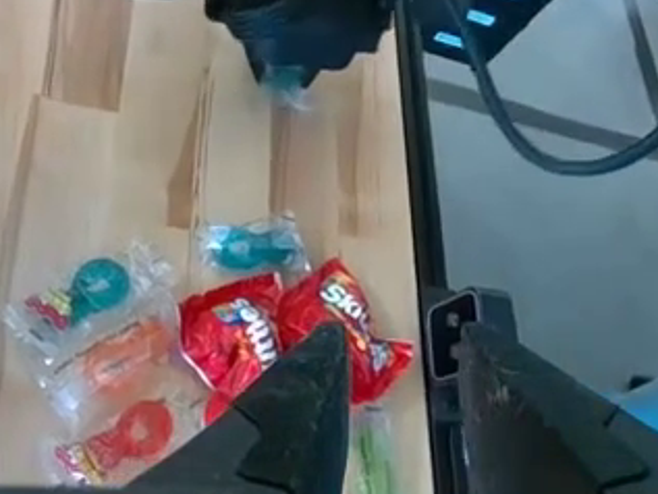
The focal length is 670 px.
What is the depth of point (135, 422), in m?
0.305
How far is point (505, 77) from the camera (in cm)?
191.5
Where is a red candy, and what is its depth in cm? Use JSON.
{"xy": [231, 341], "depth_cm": 32.6}
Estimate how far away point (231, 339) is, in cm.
32.6
